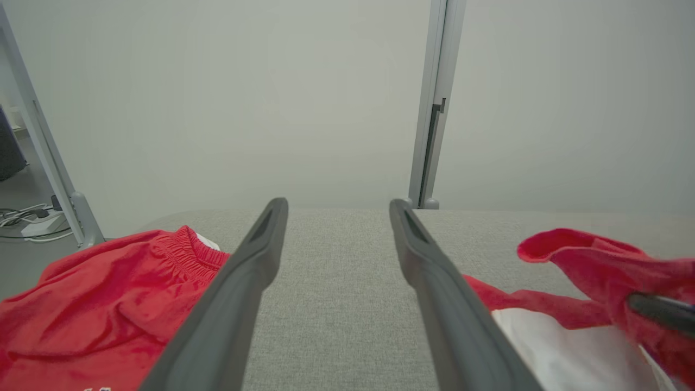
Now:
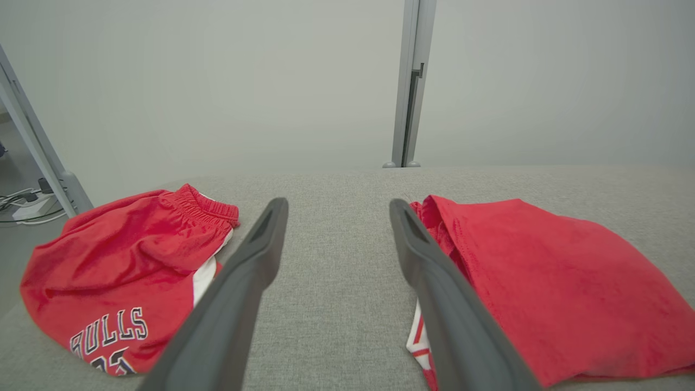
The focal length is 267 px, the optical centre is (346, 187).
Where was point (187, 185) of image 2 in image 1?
[185, 227]
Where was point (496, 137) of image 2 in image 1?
[521, 176]
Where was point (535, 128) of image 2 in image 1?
[564, 168]
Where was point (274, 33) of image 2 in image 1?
[293, 65]
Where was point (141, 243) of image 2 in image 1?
[120, 304]
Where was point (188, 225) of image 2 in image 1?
[178, 279]
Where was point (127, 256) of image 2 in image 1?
[104, 318]
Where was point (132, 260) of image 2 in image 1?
[108, 324]
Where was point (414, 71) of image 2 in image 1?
[435, 106]
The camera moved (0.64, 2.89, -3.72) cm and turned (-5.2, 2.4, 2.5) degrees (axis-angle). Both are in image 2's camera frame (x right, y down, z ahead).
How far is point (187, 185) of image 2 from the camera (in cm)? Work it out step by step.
Same point in image 1: (185, 227)
Lens distortion: small
Corrected for the turn = (185, 227) rotated by (5.2, -2.4, -2.5) degrees = (173, 211)
Shift in y = 211 − 185 = 26 px
Pixels from centre = 211 − 187 = 24 px
Depth = (focal length × move down − pixels from centre × move ahead) ÷ shift = (267 × 2.89 − 24 × (-3.72)) ÷ 26 = (771.63 − (-89.28)) ÷ 26 = 860.91 ÷ 26 = 33.1 cm
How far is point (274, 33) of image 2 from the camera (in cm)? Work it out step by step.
Same point in image 1: (293, 65)
Lens distortion: small
Corrected for the turn = (293, 65) rotated by (5.2, -2.4, -2.5) degrees = (272, 36)
Shift in y = 36 − 33 = 3 px, too small to triangulate
Estimated depth ≈ 59.1 cm
